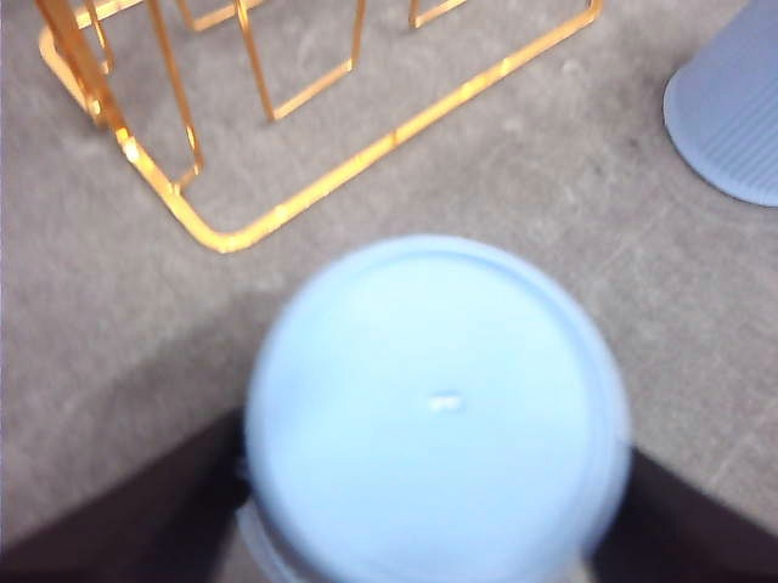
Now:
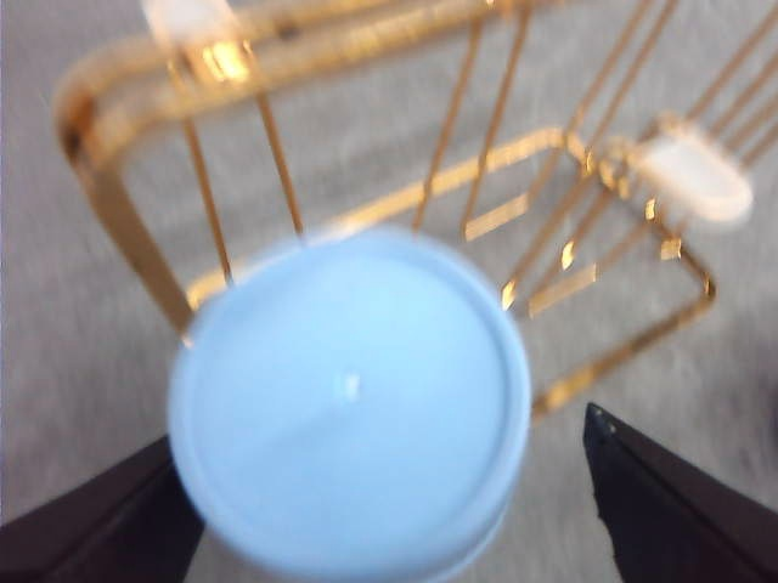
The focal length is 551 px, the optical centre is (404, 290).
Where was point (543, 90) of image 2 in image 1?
out of view
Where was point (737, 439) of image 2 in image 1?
[625, 125]
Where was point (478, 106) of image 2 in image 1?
out of view
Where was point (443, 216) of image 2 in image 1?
out of view
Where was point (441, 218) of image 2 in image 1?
out of view
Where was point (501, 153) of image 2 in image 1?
out of view
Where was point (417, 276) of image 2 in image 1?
moved
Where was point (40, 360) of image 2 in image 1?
out of view
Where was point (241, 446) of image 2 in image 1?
moved
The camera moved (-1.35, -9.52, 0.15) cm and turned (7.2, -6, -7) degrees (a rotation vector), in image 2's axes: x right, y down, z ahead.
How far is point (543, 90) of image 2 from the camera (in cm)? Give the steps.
Match in image 1: out of view, so can't triangulate
Depth by eye ≈ 34.3 cm
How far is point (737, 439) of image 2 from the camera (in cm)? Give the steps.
Match in image 1: (625, 125)
Lens distortion: small
Corrected for the turn = (625, 125) rotated by (-7.2, 6, 7) degrees = (703, 224)
Disparity in y = 224 - 439 = -215 px
Pixels from centre = 224 - 290 = -66 px
Depth = (focal length × move down - pixels from centre × move ahead) / disparity = (551 × (-9.52) - (-66) × 0.15) / (-215) = (-5245.52 - (-9.9)) / (-215) = -5235.62 / (-215) = 24.4 cm
